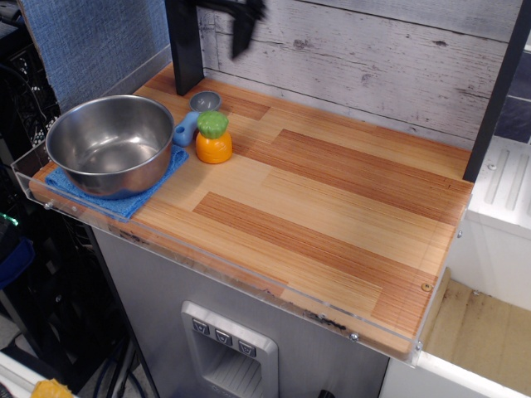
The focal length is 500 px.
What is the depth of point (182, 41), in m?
0.459
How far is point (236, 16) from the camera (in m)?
0.416
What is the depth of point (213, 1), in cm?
42.8
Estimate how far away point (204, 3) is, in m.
0.433
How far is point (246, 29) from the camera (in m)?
0.422
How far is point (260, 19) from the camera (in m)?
0.418
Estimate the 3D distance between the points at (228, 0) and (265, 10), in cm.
3.3
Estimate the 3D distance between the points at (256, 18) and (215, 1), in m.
0.040
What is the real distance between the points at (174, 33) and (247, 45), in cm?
6.7
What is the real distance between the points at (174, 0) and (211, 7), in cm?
3.2
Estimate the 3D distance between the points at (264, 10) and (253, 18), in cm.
1.1
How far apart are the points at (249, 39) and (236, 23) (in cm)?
3.2
